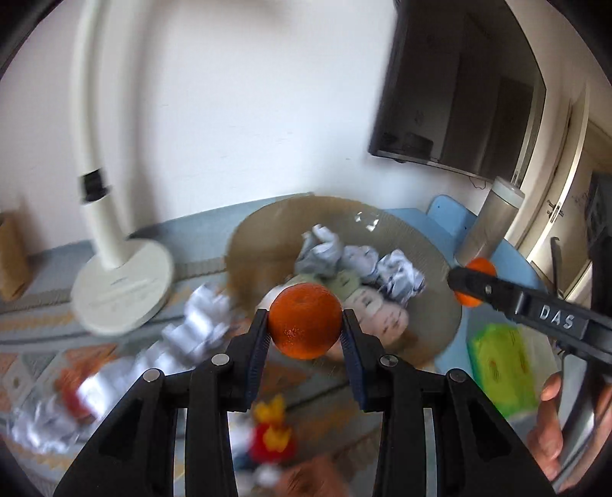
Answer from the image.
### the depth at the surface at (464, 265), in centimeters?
38.9cm

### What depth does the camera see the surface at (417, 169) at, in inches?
19.3in

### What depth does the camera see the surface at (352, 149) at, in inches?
15.3in

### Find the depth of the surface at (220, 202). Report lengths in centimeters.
35.0cm

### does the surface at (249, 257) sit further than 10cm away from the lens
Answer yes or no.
Yes

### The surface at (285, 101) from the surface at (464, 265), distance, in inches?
17.2in

